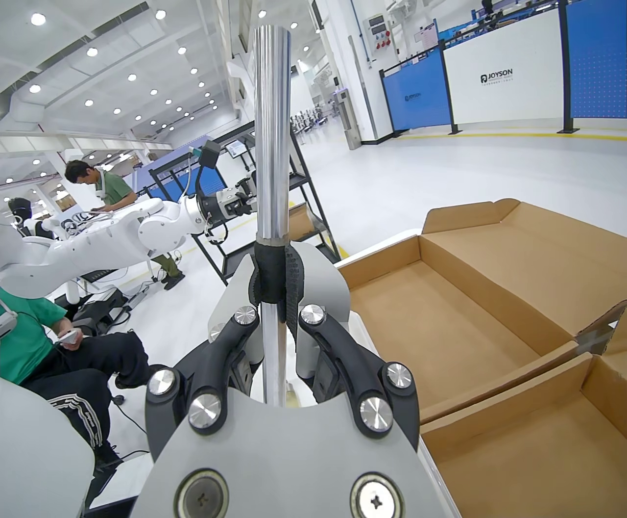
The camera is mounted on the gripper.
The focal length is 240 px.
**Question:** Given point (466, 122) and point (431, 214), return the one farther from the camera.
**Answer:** point (466, 122)

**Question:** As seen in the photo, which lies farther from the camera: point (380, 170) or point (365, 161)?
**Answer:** point (365, 161)

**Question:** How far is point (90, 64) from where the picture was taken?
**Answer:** about 3.42 meters

